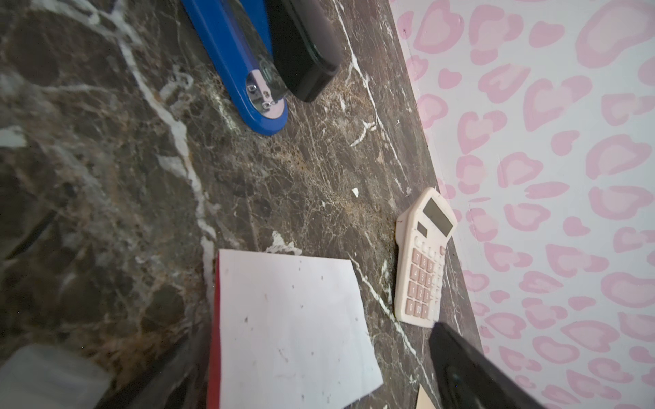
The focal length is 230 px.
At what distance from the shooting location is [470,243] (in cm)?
50.6

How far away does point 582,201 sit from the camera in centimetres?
38.2

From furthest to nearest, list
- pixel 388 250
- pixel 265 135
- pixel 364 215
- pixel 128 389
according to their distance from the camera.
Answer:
pixel 388 250 > pixel 364 215 > pixel 265 135 > pixel 128 389

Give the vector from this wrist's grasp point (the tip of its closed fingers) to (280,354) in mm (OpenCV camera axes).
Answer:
(-18, 20, 21)

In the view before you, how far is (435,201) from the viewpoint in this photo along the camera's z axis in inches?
10.94

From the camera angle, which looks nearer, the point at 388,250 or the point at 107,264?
the point at 107,264

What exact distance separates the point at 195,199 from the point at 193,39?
0.082 m

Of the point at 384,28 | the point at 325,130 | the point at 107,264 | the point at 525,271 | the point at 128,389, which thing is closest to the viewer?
the point at 128,389

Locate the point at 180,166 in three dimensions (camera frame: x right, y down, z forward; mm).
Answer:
(-66, -17, 111)

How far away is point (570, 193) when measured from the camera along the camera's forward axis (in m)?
0.386

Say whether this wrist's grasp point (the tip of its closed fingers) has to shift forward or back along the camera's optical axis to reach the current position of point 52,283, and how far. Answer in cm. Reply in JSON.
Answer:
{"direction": "back", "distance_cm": 1.8}

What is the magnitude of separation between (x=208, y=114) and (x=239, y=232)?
0.063 meters

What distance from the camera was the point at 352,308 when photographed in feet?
0.562

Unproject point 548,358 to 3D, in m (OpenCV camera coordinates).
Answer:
(0.517, 0.325, 0.515)

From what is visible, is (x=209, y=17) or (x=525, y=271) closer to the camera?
(x=209, y=17)

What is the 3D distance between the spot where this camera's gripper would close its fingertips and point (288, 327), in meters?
0.036

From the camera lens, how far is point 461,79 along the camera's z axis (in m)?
0.402

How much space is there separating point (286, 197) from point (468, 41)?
426mm

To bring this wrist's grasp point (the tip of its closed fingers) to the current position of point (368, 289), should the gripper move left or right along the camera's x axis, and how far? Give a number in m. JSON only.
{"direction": "right", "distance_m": 0.049}

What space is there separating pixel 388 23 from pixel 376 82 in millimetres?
142

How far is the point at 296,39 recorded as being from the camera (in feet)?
0.341

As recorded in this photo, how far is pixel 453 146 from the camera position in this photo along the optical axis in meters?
0.449

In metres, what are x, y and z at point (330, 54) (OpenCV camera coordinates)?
(0.005, -0.067, 0.110)

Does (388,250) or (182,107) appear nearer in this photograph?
(182,107)

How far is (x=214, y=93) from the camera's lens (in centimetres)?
12.9

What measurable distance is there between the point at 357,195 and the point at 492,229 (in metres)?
0.408

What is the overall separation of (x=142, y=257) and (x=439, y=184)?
0.511 m
